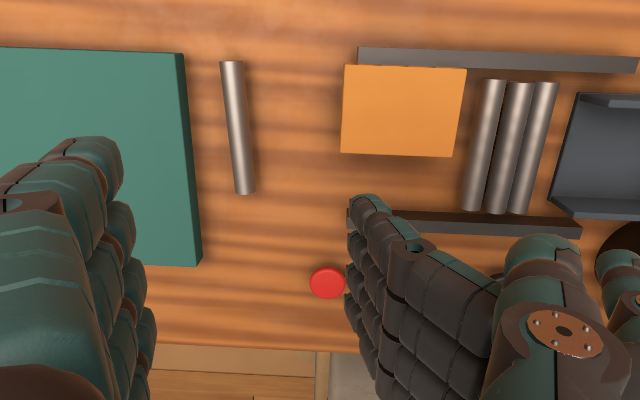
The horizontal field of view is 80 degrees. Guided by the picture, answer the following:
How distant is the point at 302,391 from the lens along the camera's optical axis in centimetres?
168.2

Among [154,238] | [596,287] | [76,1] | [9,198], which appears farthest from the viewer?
[596,287]

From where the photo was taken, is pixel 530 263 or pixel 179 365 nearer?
pixel 530 263

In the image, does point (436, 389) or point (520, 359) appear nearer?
point (520, 359)

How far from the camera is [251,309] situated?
0.56 meters

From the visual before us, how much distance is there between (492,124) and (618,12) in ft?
0.54

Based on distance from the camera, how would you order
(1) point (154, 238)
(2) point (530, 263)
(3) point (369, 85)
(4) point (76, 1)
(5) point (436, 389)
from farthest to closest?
(1) point (154, 238) > (4) point (76, 1) > (3) point (369, 85) > (5) point (436, 389) > (2) point (530, 263)

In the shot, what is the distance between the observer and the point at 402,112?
391 mm

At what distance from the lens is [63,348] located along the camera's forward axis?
5.2 cm

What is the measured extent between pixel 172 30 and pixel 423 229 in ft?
1.19

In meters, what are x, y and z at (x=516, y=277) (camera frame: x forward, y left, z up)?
(0.145, -0.074, -0.029)

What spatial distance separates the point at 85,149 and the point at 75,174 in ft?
0.09

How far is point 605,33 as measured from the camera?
0.40 m

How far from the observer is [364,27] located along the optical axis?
0.41 metres

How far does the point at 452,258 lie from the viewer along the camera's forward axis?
192mm

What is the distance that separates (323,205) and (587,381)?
0.40 metres

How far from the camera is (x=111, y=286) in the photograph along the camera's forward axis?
0.12 meters

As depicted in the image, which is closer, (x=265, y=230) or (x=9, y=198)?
(x=9, y=198)

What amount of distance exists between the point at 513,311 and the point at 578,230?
0.42 m

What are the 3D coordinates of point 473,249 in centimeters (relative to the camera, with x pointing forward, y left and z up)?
(50.5, -20.2, -6.5)

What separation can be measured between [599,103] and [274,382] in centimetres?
163.1

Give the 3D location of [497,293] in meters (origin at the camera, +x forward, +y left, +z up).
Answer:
(0.168, -0.078, -0.041)

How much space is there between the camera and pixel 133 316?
154mm
